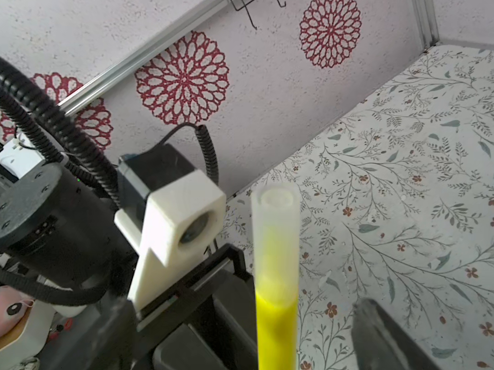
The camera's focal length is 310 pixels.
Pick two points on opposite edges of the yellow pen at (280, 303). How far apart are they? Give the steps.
True span ~ 1.4 cm
Edge pixels: (256, 303), (297, 303)
Span in the image = 297 - 256 = 41 px
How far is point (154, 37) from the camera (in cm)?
61.4
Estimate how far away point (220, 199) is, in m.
0.14
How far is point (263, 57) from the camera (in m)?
0.72
